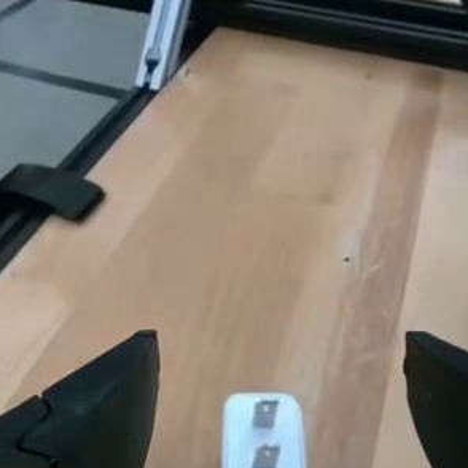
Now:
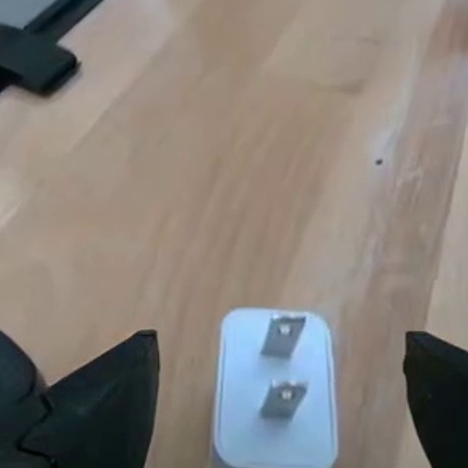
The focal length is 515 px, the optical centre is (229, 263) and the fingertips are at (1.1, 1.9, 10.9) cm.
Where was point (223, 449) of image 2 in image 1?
out of view
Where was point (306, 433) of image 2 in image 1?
out of view
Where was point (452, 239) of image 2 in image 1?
[407, 319]
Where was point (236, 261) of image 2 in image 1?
[236, 350]
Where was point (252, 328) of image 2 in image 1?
[245, 408]
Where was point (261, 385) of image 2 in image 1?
[251, 448]
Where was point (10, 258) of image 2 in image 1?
[63, 357]
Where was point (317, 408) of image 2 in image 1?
[292, 462]
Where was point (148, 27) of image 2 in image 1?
[157, 157]
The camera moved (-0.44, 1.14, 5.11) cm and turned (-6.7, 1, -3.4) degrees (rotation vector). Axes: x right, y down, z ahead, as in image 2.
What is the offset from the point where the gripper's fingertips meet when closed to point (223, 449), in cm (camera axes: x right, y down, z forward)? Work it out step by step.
In image 1: out of view, so can't triangulate
Depth by eye ≈ 9.4 cm
Right of the camera = (x − centre x) × depth / focal length = (223 − 229) × 9.4 / 515 = -0.1 cm
Down from the camera = (y − centre y) × depth / focal length = (449 − 263) × 9.4 / 515 = 3.4 cm
Offset = (right, down, depth) − fingertips = (-0.1, 3.4, 9.4) − (1.1, 1.9, 10.9) = (-1.2, 1.5, -1.5) cm
Between the fingers? yes
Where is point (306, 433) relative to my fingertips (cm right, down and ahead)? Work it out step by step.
In image 1: out of view, so can't triangulate
Depth by eye ≈ 9.6 cm
Right of the camera = (x − centre x) × depth / focal length = (306 − 229) × 9.6 / 515 = 1.4 cm
Down from the camera = (y − centre y) × depth / focal length = (433 − 263) × 9.6 / 515 = 3.2 cm
Offset = (right, down, depth) − fingertips = (1.4, 3.2, 9.6) − (1.1, 1.9, 10.9) = (0.3, 1.3, -1.3) cm
Between the fingers? yes
